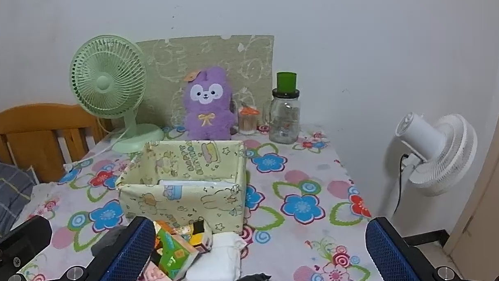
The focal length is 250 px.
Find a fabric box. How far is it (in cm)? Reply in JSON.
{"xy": [216, 199], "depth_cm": 34.8}
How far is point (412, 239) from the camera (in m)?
1.15
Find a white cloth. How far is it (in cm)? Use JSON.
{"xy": [216, 268], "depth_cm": 30.4}
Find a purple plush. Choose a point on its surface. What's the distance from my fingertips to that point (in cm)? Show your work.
Where the fingertips would meet: pixel (262, 216), depth ≈ 12.9 cm
Purple plush: pixel (206, 100), depth ≈ 66.4 cm
Ahead = object depth - fingertip depth = 66.4 - 12.9 = 53.5 cm
Right of the fingertips ≈ -14.7 cm
Down from the fingertips ≈ -16.2 cm
Distance = sqrt(ahead^2 + right^2 + down^2) = sqrt(53.5^2 + (-14.7)^2 + (-16.2)^2) = 57.8 cm
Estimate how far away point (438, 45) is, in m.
0.69
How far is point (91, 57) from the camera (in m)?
0.47
